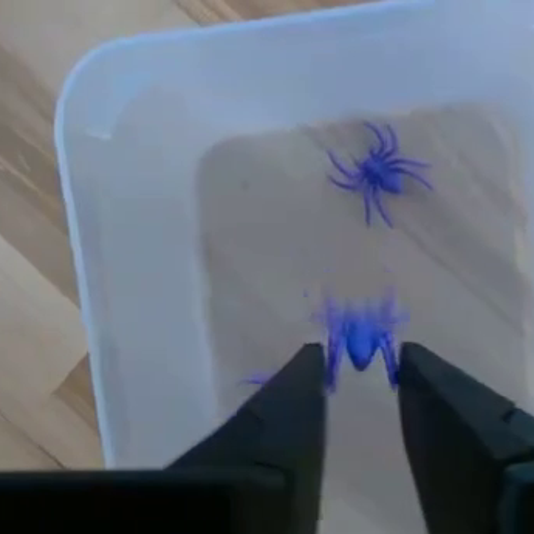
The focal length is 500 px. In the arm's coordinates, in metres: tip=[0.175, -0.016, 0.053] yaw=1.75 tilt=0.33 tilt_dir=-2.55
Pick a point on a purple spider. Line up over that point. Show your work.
Purple spider: at (381, 171)
Spot straight below the gripper: (378, 320)
Gap right in the picture ≈ 0.000 m
Gap up in the picture ≈ 0.051 m
Picture right, in the arm's axes = (cos(yaw), sin(yaw)) = (cos(1.75), sin(1.75)) = (-0.178, 0.984)
Picture up, in the arm's axes = (-sin(yaw), cos(yaw)) = (-0.984, -0.178)
Move = gap right * picture right + gap up * picture up = 0.000 * (-0.178, 0.984) + 0.051 * (-0.984, -0.178) = (-0.050, -0.009) m
New position = tip + move = (0.175, -0.016) + (-0.050, -0.009) = (0.125, -0.025) m
Distance to move = sqrt((-0.050)^2 + (-0.009)^2) = 0.051 m
Lined up before the move (within 0.02 m)? 0.051 >= 0.02, so no
